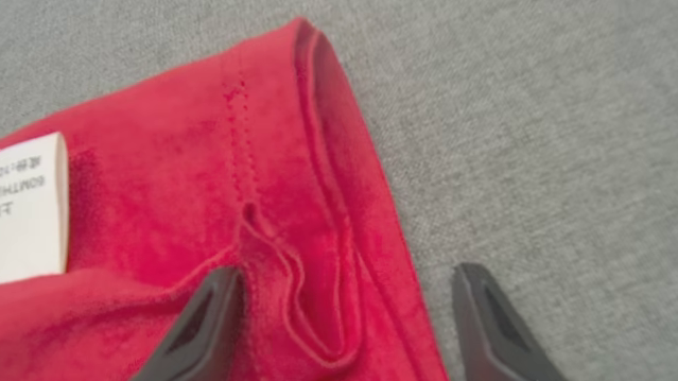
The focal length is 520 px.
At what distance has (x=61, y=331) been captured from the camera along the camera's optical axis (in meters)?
0.10

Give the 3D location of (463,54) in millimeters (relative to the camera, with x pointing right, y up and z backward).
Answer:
(28, 30, -120)

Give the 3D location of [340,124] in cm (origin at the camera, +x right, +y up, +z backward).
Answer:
(0.0, 1.4, -11.3)

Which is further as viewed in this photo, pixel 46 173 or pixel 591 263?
pixel 46 173

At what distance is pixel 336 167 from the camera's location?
10.8 centimetres

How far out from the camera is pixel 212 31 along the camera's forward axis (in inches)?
6.12

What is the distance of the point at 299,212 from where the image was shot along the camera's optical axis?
10.1 centimetres

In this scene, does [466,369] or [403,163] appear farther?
[403,163]

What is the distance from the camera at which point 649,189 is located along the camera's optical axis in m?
0.09

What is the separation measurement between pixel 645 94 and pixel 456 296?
5.3 centimetres

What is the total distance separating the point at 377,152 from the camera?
0.11m

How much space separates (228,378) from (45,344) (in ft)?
0.13

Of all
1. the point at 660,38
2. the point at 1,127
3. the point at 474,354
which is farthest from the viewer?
the point at 1,127

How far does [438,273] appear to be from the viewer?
95 millimetres

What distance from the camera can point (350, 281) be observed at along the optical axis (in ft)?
0.31

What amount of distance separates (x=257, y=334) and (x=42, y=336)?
43 millimetres

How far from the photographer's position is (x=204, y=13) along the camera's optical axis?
0.16 m

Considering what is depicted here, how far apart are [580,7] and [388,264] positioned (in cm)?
7.1

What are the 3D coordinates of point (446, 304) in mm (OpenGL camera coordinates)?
(19, -20, -93)

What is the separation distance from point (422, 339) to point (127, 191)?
0.07 meters

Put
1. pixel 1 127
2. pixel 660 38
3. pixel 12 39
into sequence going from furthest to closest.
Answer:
pixel 12 39 → pixel 1 127 → pixel 660 38

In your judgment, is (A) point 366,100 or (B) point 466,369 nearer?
(B) point 466,369
